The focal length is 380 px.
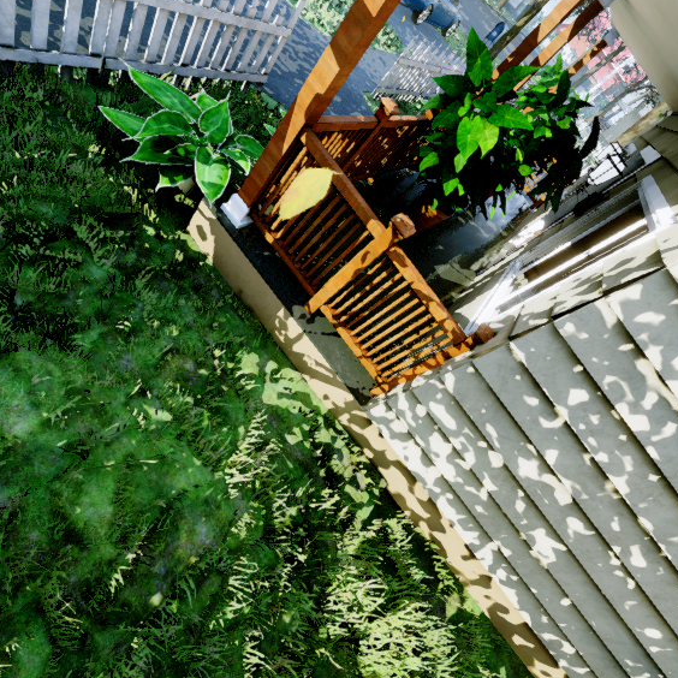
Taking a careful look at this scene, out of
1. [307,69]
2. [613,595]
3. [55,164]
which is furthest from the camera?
[307,69]

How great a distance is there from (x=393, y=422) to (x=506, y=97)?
111 inches

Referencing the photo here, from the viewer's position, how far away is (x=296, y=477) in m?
2.71

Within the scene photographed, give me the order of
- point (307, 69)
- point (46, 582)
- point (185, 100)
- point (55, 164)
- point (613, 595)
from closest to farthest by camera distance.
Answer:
point (46, 582), point (613, 595), point (55, 164), point (185, 100), point (307, 69)

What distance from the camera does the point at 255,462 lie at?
2.57 metres

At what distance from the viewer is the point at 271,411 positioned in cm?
288

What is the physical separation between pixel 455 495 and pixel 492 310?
4.80ft

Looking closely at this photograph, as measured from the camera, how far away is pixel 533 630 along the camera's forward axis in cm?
302

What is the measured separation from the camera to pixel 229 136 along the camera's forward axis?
10.7 ft

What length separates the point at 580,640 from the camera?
2.76 meters

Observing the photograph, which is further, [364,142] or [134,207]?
[364,142]

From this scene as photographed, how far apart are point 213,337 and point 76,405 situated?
0.94 metres

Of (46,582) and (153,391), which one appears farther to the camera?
(153,391)

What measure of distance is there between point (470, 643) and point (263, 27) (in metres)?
5.97

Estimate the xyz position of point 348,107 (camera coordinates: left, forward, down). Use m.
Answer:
(-0.16, 6.14, -3.73)

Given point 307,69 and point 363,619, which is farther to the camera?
point 307,69

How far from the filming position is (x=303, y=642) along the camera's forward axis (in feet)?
7.52

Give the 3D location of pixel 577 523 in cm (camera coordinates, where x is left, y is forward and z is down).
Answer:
(-148, 233, 114)

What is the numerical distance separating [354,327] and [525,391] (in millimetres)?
1509

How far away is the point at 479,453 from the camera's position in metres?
2.51

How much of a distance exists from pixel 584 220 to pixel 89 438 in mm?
4358

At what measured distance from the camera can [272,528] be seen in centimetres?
243

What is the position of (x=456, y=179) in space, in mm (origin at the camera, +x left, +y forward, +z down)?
(-1160, 3715, -1571)
